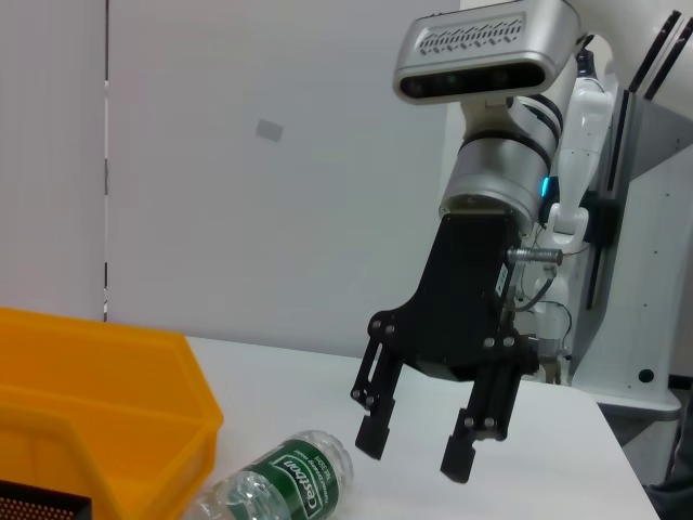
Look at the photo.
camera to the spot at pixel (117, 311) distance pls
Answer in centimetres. 83.3
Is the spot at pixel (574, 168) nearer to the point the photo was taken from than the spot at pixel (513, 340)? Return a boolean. false
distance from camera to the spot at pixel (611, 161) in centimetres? 186.7
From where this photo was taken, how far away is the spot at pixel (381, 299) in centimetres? 79.7
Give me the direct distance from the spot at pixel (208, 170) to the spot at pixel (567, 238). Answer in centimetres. 124.2
